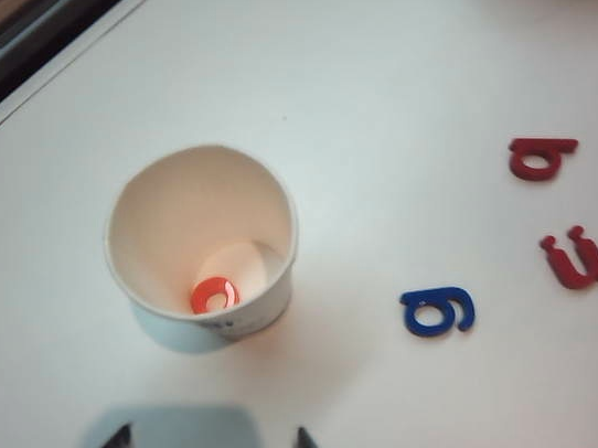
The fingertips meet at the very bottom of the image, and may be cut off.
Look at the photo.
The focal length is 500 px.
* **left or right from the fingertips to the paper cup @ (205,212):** Left.
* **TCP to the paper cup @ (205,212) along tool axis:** 14.9 cm.
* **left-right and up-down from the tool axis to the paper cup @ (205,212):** Left by 1.8 cm, down by 2.1 cm.
